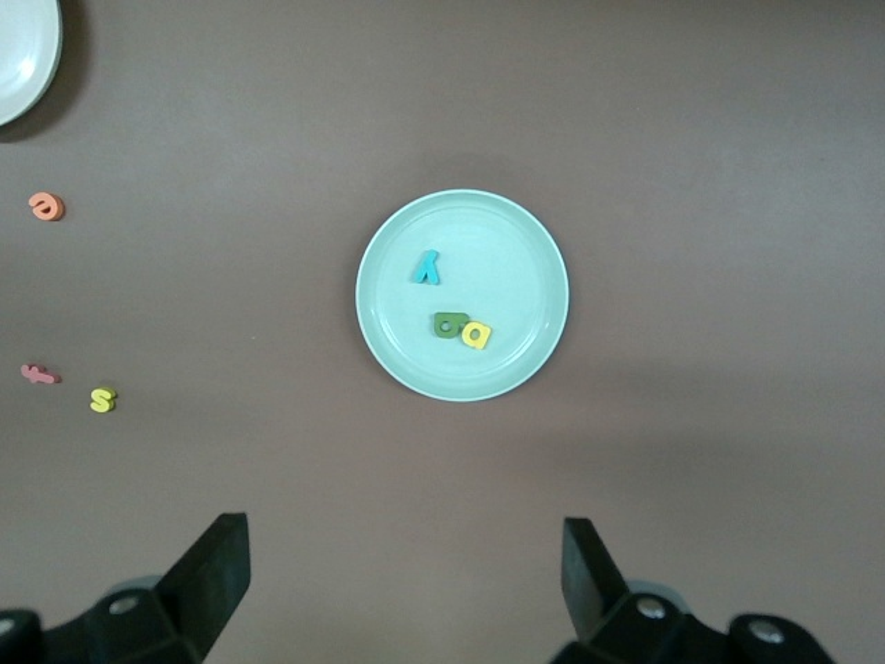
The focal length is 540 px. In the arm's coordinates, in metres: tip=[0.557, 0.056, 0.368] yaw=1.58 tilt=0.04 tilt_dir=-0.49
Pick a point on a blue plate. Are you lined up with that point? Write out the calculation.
Blue plate: at (499, 266)
Going straight down, the gripper lands at: (438, 338)
Offset right in the picture: about 0.060 m
Offset up in the picture: about 0.069 m
Picture right, in the arm's axes = (cos(yaw), sin(yaw)) = (cos(1.58), sin(1.58)) = (-0.009, 1.000)
Picture up, in the arm's axes = (-sin(yaw), cos(yaw)) = (-1.000, -0.009)
Move = offset right * picture right + offset up * picture up = 0.060 * (-0.009, 1.000) + 0.069 * (-1.000, -0.009) = (-0.070, 0.059) m
Goal = tip + move = (0.557, 0.056) + (-0.070, 0.059) = (0.487, 0.115) m
Distance to move = sqrt((-0.070)^2 + 0.059^2) = 0.092 m
Lined up (within 0.02 m)? 0.092 >= 0.02, so no
